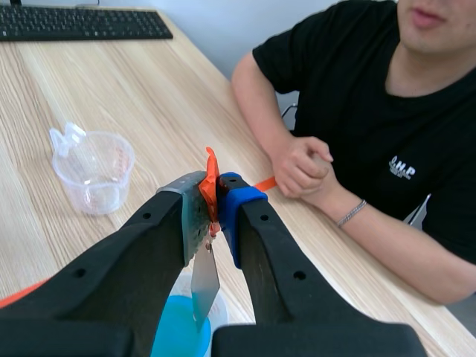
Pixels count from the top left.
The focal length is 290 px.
[request] Report the depth value at the cup located at x=93, y=161.
[reply] 413 mm
[request] What does the cup located at x=93, y=161 measure across?
[reply] 88 mm
[request] What's the range from the camera to the blue liquid?
[reply] 330 mm
